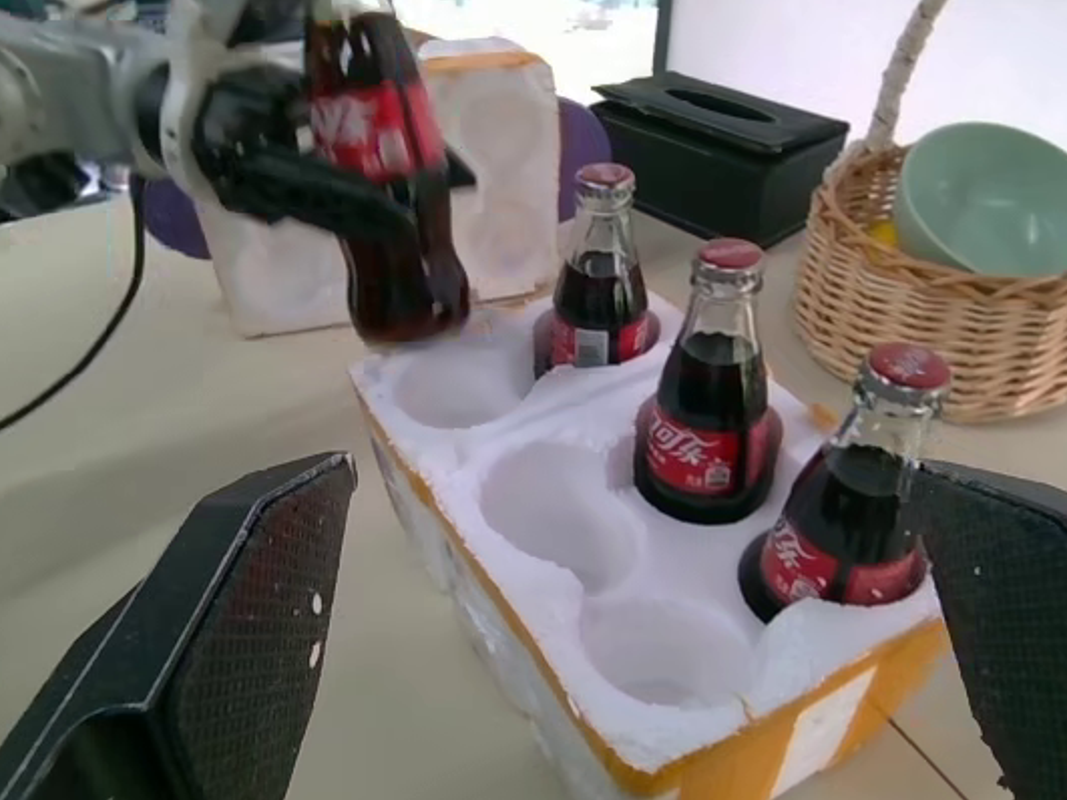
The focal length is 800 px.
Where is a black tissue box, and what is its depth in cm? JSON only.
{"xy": [728, 161], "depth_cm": 65.8}
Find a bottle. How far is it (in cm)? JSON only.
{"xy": [842, 543], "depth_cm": 27.2}
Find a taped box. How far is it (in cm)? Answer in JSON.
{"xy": [678, 710], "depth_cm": 25.8}
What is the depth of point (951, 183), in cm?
51.1
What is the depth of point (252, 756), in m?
0.069
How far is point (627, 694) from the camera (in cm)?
27.3
